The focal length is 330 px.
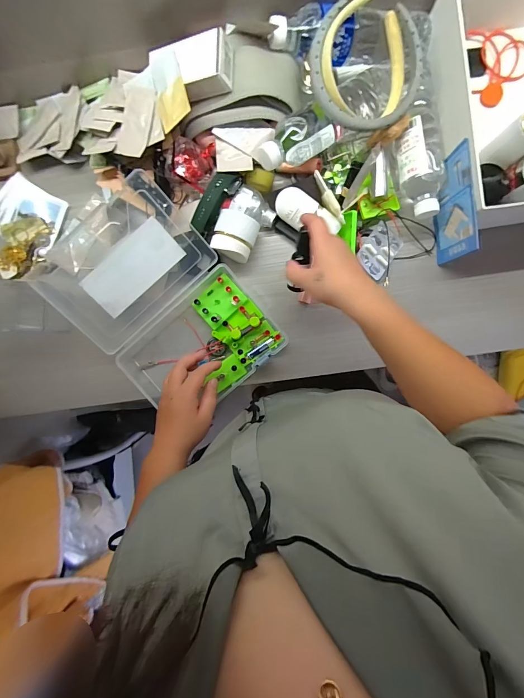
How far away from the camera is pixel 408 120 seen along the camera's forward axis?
446 millimetres

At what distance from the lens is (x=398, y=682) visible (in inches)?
5.35

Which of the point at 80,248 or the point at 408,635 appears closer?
the point at 408,635

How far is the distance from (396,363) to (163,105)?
44.6cm

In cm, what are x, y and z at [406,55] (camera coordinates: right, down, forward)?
(19.4, -39.5, 43.7)

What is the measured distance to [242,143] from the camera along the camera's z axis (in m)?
0.456

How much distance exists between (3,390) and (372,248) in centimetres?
70.8

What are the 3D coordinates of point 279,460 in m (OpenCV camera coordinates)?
(0.014, 0.089, 0.260)

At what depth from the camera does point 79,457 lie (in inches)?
40.26

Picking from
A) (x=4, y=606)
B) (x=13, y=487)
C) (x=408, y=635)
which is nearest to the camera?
(x=408, y=635)

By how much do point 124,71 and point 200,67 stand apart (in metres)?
0.163

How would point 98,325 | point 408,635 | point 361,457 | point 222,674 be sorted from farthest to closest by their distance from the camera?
point 98,325, point 361,457, point 222,674, point 408,635

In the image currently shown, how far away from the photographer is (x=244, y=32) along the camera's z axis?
1.399ft

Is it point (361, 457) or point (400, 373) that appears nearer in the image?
point (361, 457)

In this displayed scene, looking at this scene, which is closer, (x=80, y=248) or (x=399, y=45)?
(x=399, y=45)

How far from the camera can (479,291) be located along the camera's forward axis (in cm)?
62.0

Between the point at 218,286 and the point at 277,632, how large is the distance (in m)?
0.439

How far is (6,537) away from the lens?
2.189 feet

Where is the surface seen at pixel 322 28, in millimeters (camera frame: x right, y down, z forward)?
(74, -397, 403)

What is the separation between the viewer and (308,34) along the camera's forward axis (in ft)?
1.393

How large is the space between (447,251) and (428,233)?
52mm

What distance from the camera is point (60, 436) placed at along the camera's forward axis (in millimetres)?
886

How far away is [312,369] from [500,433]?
293mm
